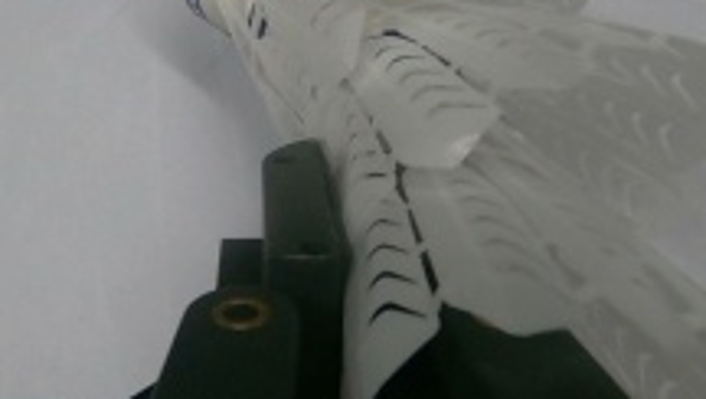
distance from camera to the point at 295,14 (metres):
0.114
the point at 478,37 depth (metres):
0.110
closer one (the point at 129,276, the point at 455,305):
point at 455,305
the point at 625,158 depth estimate (metres):
0.117
direct distance the point at 364,309–the point at 478,37 (metres):
0.052
nearest to cam (the point at 364,309|the point at 151,67):
point at 364,309
Euclidean distance the point at 295,14 to the point at 151,67 (metres):
0.053
